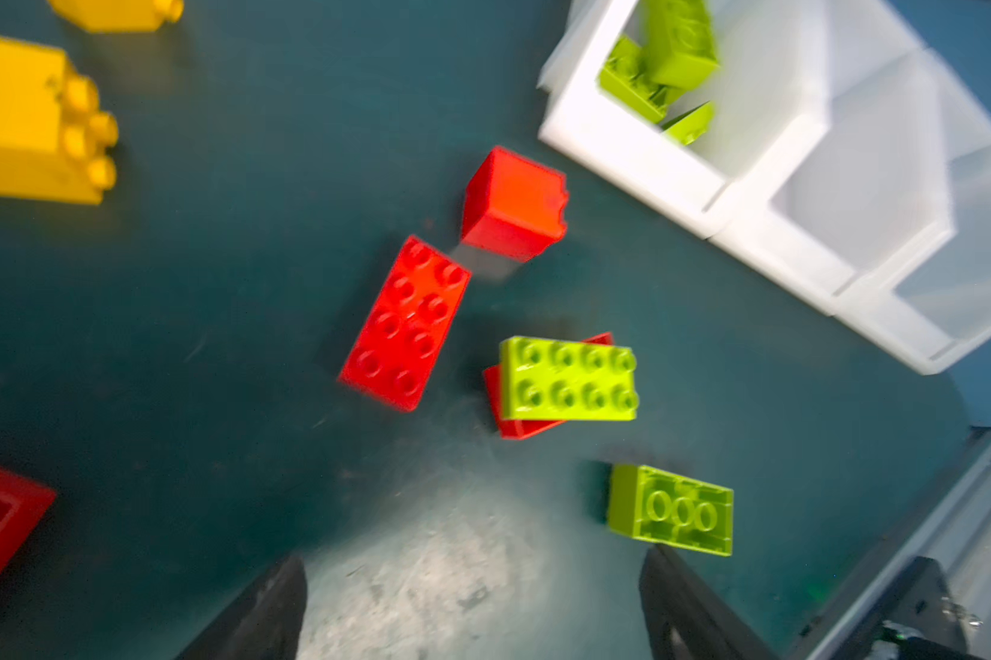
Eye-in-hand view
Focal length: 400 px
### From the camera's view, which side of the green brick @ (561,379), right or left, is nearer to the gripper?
Left

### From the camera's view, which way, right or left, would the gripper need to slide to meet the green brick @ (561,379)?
Right

